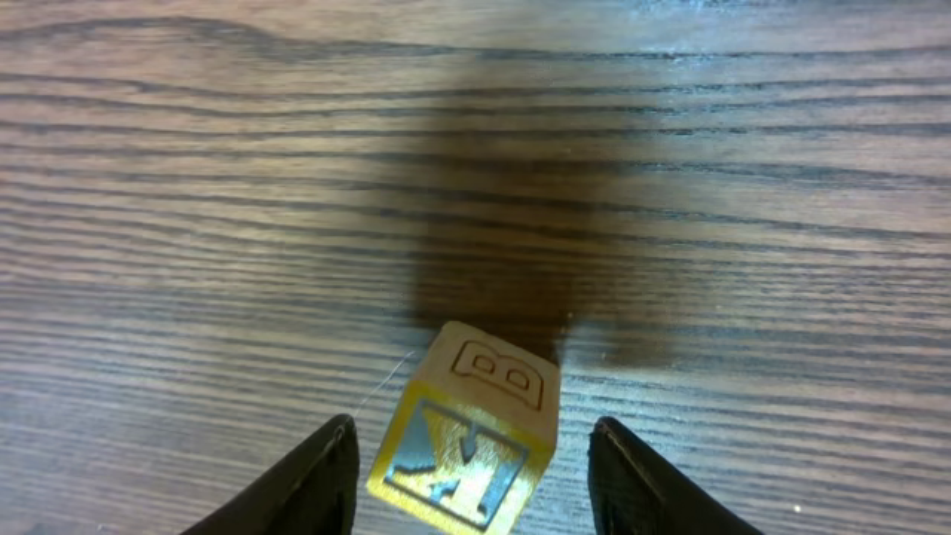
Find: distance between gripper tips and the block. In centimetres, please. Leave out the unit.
0.6
